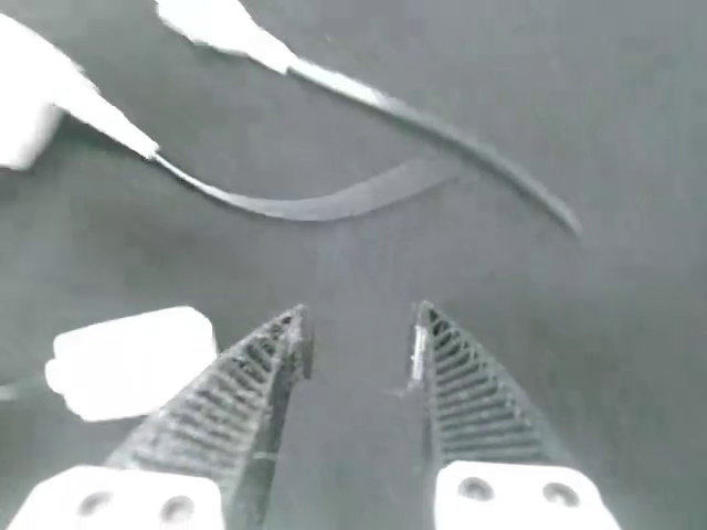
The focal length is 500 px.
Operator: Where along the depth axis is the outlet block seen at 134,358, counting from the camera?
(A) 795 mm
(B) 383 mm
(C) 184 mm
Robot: (C)
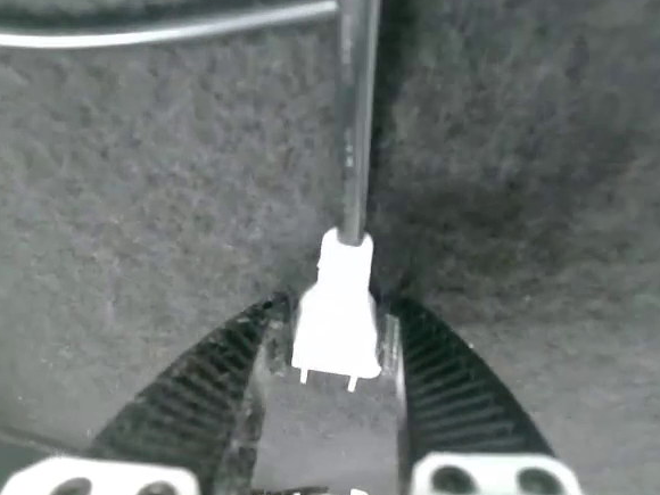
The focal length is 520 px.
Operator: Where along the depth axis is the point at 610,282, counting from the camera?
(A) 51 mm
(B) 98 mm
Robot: (B)
